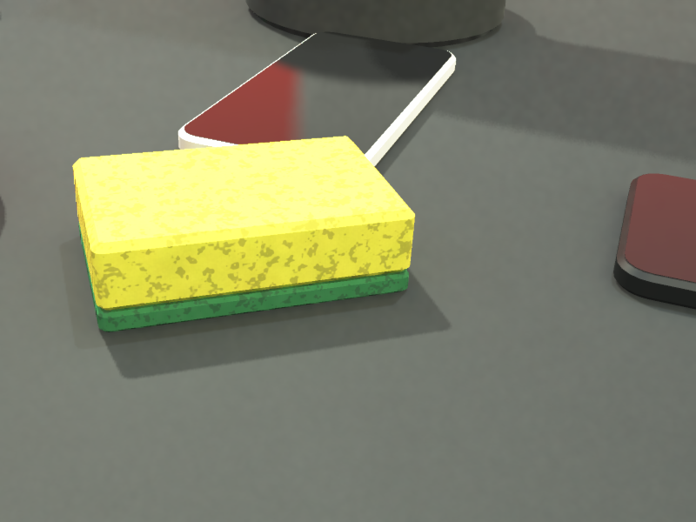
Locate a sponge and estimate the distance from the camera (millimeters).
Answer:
[237, 230], 238 millimeters

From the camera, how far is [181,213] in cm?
24.3

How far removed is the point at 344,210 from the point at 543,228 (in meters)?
0.08

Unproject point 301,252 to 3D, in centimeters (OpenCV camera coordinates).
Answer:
(-1.2, -0.2, 24.5)

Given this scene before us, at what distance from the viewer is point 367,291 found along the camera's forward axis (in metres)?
0.26

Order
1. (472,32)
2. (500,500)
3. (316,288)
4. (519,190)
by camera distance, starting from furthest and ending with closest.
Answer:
(472,32) > (519,190) > (316,288) > (500,500)

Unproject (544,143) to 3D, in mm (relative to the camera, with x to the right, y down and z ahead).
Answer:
(76, -46, 365)

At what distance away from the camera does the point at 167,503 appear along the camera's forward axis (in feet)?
0.62

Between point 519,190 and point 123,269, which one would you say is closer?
point 123,269

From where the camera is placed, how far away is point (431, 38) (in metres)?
0.46

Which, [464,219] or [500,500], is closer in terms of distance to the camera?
[500,500]

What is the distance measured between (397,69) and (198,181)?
6.75 inches

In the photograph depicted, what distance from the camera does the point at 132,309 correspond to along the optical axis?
9.38 inches

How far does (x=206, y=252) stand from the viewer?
0.774 ft

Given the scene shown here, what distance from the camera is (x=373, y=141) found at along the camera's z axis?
336 millimetres

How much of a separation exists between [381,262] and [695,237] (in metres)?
0.10

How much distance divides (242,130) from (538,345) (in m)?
0.15

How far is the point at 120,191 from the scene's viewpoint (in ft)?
0.83
